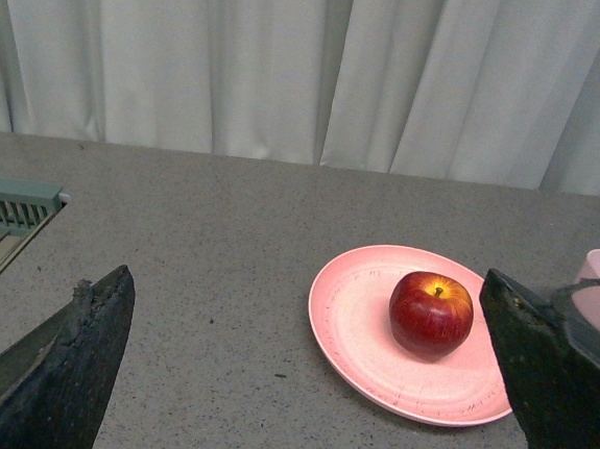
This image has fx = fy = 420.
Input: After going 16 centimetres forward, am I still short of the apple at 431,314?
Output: Yes.
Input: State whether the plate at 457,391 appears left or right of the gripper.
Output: Right.
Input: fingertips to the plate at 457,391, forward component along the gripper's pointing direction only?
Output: 17 centimetres.
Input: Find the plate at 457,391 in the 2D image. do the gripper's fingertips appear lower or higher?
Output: Higher.
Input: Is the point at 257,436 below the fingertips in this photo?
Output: Yes.
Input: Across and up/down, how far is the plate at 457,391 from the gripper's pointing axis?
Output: Right: 17 centimetres, down: 28 centimetres.
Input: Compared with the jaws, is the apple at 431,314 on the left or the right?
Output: Right.
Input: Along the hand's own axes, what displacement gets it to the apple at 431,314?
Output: Right: 14 centimetres, down: 21 centimetres, forward: 20 centimetres.
